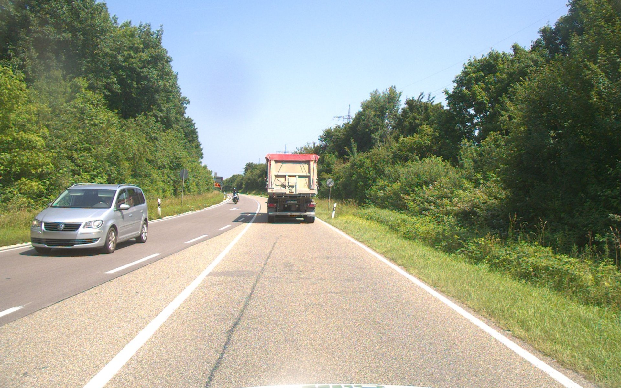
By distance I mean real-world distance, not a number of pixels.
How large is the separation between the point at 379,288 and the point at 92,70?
43194mm

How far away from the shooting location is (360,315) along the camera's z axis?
676 cm

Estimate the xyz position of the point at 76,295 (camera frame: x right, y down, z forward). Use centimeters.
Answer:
(-361, 150, 787)

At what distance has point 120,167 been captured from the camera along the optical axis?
118 feet

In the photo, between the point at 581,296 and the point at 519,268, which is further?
the point at 519,268

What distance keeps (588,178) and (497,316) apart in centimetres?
912

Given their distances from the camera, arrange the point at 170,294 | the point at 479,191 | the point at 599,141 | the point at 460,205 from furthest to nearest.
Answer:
the point at 479,191 → the point at 460,205 → the point at 599,141 → the point at 170,294

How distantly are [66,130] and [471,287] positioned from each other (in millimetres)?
23980

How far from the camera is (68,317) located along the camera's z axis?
6.42 m

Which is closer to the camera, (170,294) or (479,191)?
(170,294)

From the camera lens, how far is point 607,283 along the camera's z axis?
825 cm

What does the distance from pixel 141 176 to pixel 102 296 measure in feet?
126

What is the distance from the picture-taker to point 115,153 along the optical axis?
122ft

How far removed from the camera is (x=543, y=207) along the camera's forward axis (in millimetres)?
15848

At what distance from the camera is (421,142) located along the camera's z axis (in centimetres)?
4423

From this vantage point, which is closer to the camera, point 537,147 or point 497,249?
point 497,249

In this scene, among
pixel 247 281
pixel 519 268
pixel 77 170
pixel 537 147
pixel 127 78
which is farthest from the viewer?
pixel 127 78

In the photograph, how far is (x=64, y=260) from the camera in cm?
1167

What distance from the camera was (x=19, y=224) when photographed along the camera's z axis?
17.9 m

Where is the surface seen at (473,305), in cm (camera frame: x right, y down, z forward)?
(228, 157, 749)

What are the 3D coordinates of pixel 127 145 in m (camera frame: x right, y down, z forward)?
(-12.31, -2.80, 34.12)

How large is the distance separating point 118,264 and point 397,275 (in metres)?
5.88

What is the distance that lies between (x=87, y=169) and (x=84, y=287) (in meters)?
24.8
